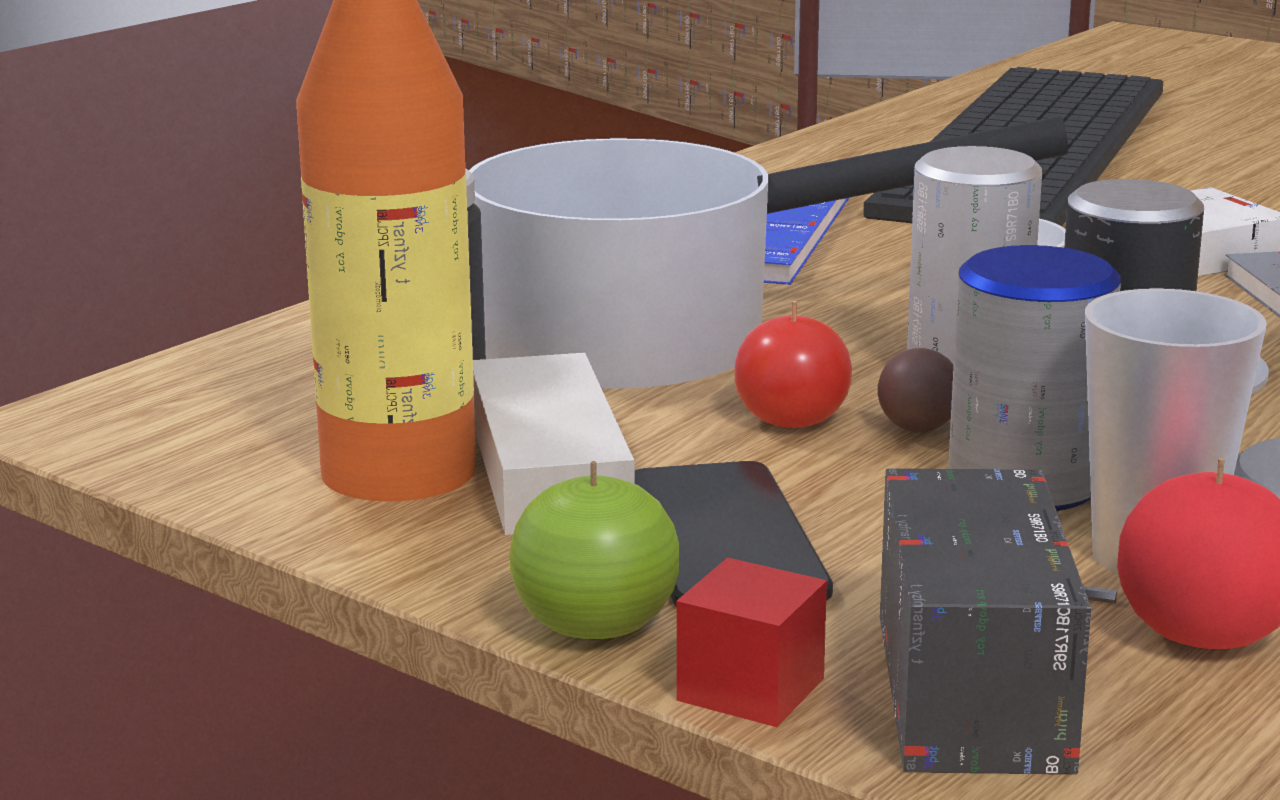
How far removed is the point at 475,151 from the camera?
482.3cm

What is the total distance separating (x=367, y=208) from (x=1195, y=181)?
0.772 meters

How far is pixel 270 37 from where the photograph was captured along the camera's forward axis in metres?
6.008

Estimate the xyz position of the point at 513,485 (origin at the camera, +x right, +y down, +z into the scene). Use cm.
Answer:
(-5.7, 3.9, 96.4)

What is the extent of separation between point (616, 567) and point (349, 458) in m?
0.211

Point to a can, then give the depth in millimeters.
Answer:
(1026,364), 963 millimeters

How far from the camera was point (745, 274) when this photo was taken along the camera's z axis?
3.812ft

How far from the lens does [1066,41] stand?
1971 mm

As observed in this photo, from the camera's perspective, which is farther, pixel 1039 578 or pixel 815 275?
pixel 815 275

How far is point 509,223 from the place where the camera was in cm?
113.2

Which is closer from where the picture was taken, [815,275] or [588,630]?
[588,630]

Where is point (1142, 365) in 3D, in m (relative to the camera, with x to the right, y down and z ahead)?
(0.208, -0.014, 0.882)

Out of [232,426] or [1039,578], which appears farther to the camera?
[232,426]

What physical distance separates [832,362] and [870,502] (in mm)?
92

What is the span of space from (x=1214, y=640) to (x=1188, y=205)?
270 millimetres

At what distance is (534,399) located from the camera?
1.041m

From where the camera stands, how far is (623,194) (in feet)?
4.183

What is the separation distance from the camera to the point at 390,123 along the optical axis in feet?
3.094
